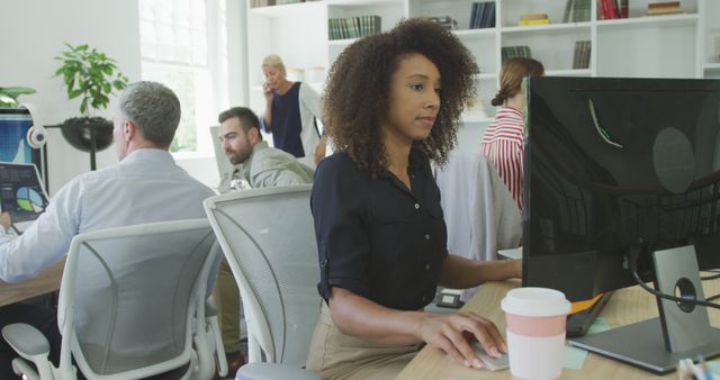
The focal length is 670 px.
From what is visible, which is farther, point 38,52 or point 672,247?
point 38,52

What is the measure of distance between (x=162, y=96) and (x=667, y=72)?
13.5 feet

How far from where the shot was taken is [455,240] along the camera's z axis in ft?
7.03

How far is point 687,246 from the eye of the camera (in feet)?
3.40

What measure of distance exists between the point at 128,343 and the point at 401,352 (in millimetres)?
878

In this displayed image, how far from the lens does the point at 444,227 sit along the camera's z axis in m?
1.45

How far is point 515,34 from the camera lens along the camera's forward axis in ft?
17.2

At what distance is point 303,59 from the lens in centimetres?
612

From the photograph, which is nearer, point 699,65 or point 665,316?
point 665,316

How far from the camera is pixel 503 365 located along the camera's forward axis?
2.98 ft

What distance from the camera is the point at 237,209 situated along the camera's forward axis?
1.47m

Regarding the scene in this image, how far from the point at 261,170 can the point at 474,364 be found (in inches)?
91.5

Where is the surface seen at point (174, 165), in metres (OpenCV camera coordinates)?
(-0.56, -0.07, 2.03)

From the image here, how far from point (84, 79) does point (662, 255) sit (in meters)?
3.82

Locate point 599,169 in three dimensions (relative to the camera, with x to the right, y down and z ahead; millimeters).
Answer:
(341, -30, 954)

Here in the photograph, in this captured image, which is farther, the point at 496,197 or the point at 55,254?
the point at 496,197

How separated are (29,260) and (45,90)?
9.10 ft

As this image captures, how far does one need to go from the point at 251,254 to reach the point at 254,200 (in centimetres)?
13

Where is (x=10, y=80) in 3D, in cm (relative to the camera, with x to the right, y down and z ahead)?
(-206, -65, 395)

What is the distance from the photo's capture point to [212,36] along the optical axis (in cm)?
584

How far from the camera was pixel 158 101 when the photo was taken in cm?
208

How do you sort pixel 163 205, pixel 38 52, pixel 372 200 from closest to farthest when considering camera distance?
pixel 372 200
pixel 163 205
pixel 38 52

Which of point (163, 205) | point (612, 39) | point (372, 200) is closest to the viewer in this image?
point (372, 200)
